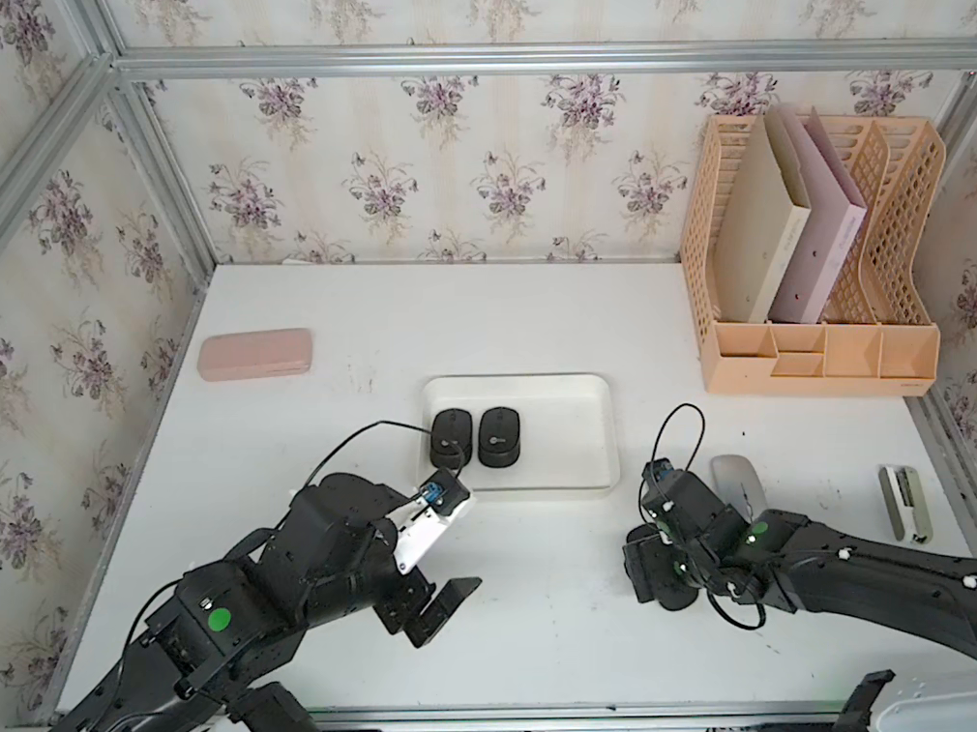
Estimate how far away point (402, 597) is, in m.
0.62
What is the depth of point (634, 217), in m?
1.21
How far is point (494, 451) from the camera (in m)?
0.96
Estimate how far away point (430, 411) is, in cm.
103.0
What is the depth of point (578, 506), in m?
0.94
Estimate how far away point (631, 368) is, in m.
1.09
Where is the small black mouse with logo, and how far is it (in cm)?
(453, 436), 97.9 cm
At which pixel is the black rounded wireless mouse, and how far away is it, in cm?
(498, 435), 97.0 cm
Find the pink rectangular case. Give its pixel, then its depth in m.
(289, 352), 1.090 m
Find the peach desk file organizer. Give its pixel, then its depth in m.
(876, 334), 1.024 m
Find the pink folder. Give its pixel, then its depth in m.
(838, 209), 0.894 m
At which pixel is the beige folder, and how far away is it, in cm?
(762, 204), 102.5 cm
